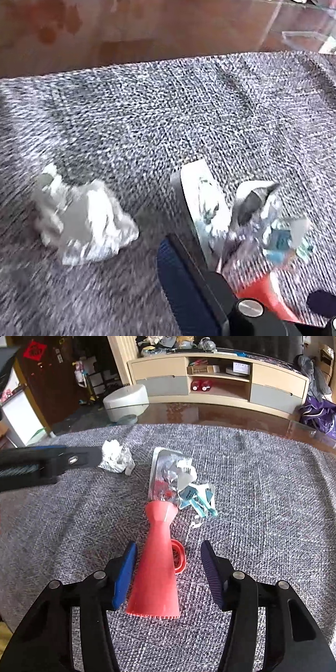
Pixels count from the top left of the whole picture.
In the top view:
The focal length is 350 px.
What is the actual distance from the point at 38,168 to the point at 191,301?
121 millimetres

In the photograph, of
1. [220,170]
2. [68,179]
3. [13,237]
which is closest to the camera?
[13,237]

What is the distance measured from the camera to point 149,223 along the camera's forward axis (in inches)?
7.28

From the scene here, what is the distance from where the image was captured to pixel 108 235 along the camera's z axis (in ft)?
0.47

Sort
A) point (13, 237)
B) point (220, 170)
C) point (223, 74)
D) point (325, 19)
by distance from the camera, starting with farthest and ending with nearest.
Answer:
point (325, 19), point (223, 74), point (220, 170), point (13, 237)

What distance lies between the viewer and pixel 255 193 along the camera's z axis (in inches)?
6.47

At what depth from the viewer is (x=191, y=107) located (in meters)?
0.24

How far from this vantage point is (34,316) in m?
0.14

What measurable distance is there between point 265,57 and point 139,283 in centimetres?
24.3

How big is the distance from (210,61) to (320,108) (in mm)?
118

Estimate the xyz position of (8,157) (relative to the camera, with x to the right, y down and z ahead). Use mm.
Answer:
(-86, -6, 175)

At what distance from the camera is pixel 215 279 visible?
3.73 inches

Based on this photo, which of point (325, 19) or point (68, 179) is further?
point (325, 19)

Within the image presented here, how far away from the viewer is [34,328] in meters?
0.14

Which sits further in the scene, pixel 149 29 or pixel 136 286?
pixel 149 29

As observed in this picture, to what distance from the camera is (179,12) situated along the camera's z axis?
325mm

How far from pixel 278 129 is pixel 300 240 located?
11.9 cm

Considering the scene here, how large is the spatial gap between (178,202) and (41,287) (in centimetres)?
8.9

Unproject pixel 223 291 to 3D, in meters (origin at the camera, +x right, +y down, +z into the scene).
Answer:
(0.017, 0.033, 0.090)

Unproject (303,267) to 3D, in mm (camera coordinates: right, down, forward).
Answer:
(91, 62, 207)

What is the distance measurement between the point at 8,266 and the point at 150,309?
72mm

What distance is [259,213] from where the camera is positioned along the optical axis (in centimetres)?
16.2

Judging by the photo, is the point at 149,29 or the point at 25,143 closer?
the point at 25,143
